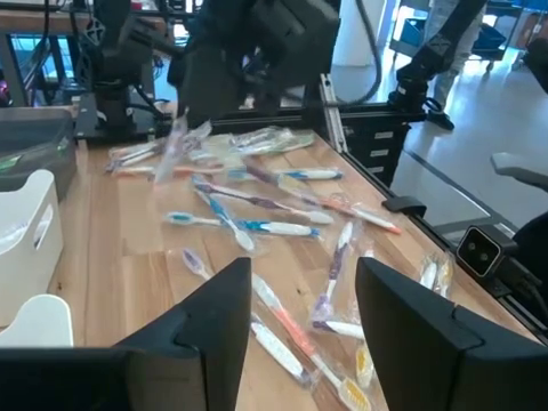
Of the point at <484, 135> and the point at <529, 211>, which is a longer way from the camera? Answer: The point at <484, 135>
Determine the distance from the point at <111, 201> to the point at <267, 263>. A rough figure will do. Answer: ~23 cm
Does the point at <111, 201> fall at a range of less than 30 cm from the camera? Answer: No
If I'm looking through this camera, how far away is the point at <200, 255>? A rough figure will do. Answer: ~41 cm
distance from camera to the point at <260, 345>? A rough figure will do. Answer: ~32 cm
